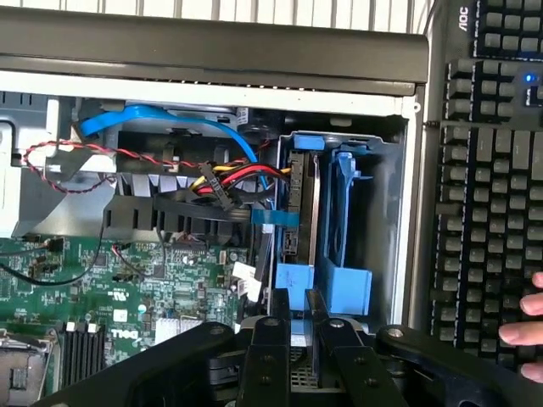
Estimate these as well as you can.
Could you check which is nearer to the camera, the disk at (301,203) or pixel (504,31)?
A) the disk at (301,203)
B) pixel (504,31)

A)

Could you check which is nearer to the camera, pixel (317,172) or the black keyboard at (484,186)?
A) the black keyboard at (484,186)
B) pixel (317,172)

B)

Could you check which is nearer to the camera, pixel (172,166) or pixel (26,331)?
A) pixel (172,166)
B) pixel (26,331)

A)

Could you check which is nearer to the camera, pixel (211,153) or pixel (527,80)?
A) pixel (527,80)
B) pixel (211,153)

B)

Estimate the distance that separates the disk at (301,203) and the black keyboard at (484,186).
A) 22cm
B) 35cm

A)

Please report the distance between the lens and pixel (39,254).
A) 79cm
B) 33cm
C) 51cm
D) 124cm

B)

